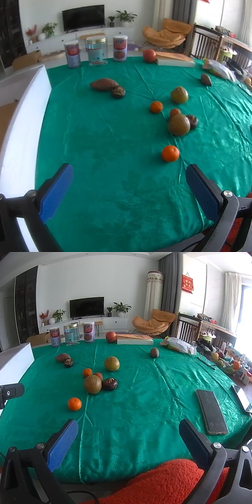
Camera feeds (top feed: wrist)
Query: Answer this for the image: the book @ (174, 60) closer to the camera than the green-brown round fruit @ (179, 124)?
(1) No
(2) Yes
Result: 1
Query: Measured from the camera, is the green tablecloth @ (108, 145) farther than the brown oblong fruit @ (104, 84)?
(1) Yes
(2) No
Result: 2
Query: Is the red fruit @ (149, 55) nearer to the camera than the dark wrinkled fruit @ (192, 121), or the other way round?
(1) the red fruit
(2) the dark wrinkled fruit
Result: 2
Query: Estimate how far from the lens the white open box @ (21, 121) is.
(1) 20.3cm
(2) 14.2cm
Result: 1
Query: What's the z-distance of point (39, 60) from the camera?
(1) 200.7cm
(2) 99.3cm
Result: 1
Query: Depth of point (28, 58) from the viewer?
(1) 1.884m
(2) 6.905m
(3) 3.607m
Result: 1
